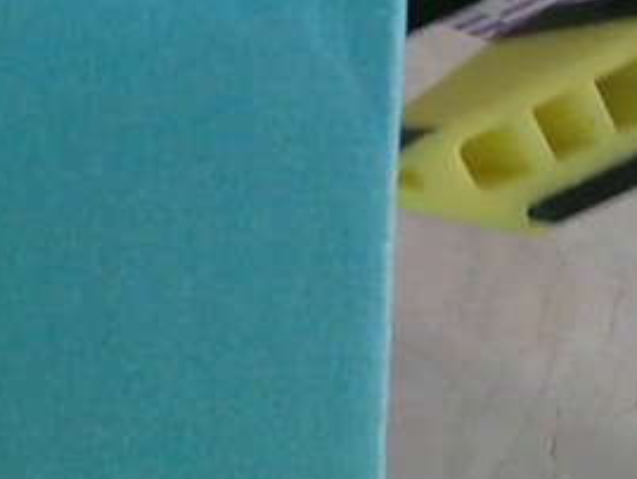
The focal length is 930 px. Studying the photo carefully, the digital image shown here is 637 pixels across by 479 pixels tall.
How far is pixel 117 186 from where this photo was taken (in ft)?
0.201

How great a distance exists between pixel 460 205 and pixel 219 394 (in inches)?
4.36

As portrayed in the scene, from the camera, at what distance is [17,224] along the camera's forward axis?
0.061 meters

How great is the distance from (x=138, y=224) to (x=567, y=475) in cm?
28.5

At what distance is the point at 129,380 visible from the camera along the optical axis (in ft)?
0.206

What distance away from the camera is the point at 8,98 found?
0.195 feet

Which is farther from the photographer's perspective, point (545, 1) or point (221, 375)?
point (545, 1)

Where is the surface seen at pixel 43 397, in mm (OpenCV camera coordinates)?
(-19, 11, 62)

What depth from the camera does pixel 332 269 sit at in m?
0.064

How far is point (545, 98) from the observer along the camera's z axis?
164 millimetres

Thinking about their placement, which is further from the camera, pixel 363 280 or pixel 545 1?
pixel 545 1

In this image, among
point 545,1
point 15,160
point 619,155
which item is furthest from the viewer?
point 545,1

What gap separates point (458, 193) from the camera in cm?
16.8

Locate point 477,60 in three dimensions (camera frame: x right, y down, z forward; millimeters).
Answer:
(31, -35, 193)

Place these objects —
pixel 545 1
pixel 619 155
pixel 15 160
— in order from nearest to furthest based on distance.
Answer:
pixel 15 160 < pixel 619 155 < pixel 545 1

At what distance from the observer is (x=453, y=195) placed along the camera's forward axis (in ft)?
0.552

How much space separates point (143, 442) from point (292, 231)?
0.018 m

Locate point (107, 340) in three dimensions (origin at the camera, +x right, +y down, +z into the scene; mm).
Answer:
(-14, 7, 62)

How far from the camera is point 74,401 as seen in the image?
0.062m

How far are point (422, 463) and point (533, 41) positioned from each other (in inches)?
6.47

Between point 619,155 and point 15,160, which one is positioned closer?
point 15,160
